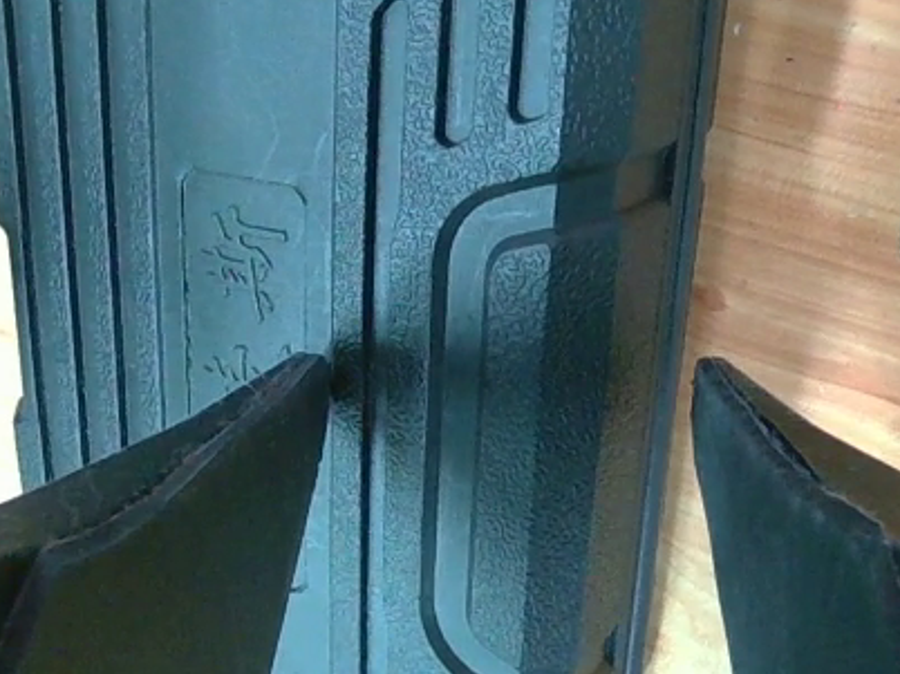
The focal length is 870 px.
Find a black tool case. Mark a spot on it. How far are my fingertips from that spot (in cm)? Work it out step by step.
Where the fingertips would meet: pixel (506, 379), depth ≈ 14.9 cm
Black tool case: pixel (354, 12), depth ≈ 13.3 cm
Ahead = object depth - fingertip depth = 13.3 - 14.9 = -1.6 cm
Right of the fingertips ≈ -2.3 cm
Down from the fingertips ≈ -5.8 cm
Distance = sqrt(ahead^2 + right^2 + down^2) = sqrt((-1.6)^2 + (-2.3)^2 + (-5.8)^2) = 6.4 cm
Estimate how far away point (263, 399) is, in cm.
12.1
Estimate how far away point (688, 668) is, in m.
0.213
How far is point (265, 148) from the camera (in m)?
0.146
